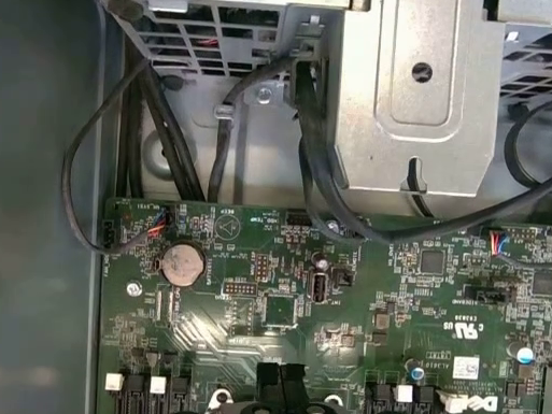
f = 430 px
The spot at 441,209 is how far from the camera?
~226 millimeters

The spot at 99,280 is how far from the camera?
~206 millimeters

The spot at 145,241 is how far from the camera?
~206 millimeters

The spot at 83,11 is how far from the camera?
~172 millimeters

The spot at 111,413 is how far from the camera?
~206 millimeters

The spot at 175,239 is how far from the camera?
~207 millimeters

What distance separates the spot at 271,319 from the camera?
~211 millimeters

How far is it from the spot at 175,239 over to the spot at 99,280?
~43 millimeters

